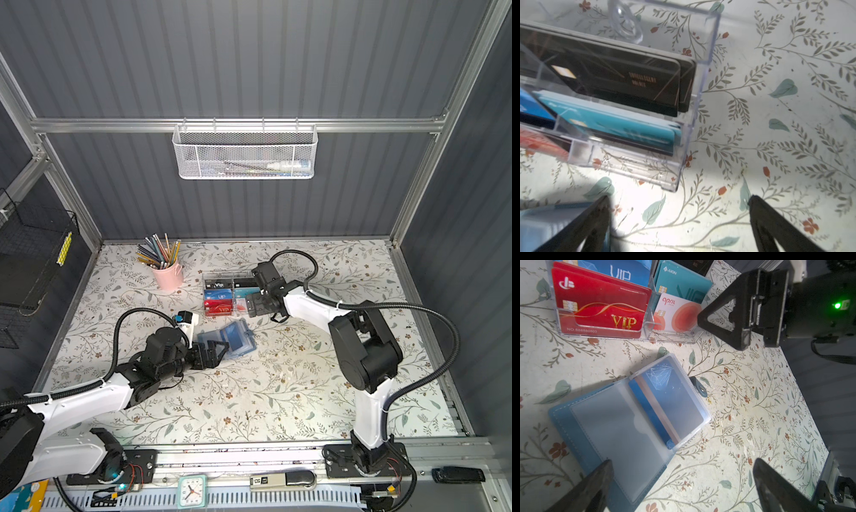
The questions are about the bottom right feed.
How far must the jaws travel forward to reach the level of the open card holder at 603,426? The open card holder at 603,426 is 4.0 centimetres ahead.
Find the left/right offset of the open card holder at 603,426 relative to the tips of the gripper. Roughly 7.1 centimetres left for the open card holder at 603,426.
